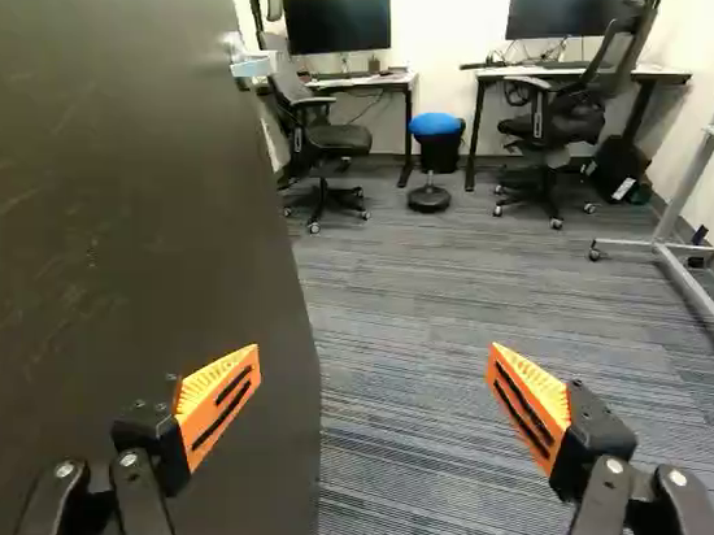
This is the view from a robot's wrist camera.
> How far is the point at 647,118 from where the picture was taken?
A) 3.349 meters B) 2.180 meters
B
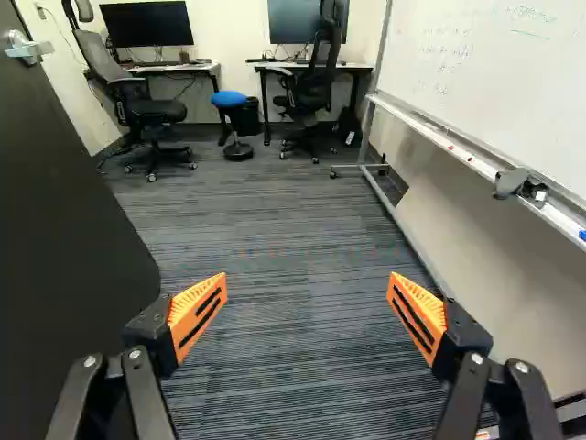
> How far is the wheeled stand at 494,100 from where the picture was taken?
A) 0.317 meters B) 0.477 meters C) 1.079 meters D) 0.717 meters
D
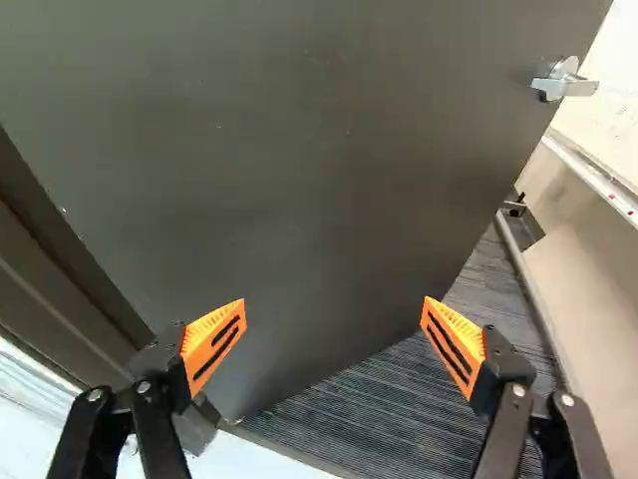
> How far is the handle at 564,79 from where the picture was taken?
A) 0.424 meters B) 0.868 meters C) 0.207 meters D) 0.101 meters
A
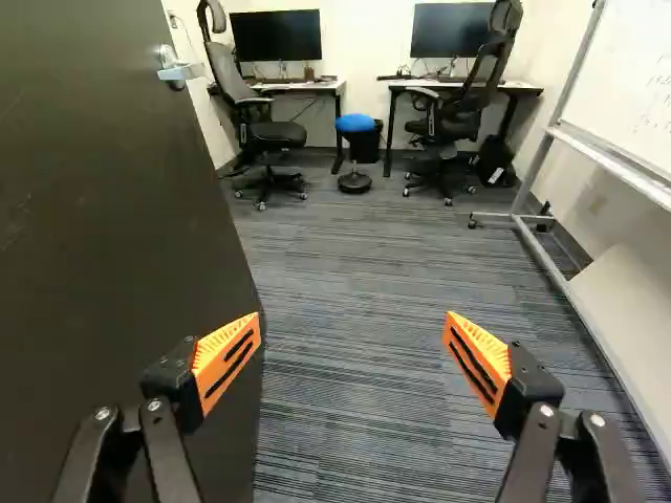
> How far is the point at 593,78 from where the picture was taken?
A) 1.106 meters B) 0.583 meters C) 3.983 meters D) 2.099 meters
A
